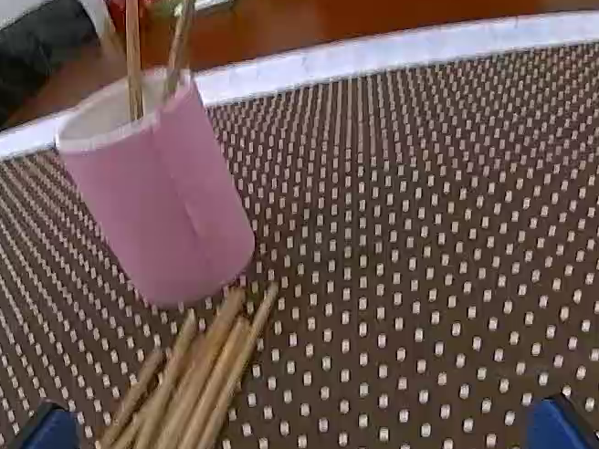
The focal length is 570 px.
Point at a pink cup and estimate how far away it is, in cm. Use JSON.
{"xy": [155, 182], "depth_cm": 26.6}
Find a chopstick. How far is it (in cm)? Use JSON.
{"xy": [175, 58], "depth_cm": 28.6}
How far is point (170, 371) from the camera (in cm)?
26.2
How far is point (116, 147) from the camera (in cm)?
25.0
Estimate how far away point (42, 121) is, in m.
0.627
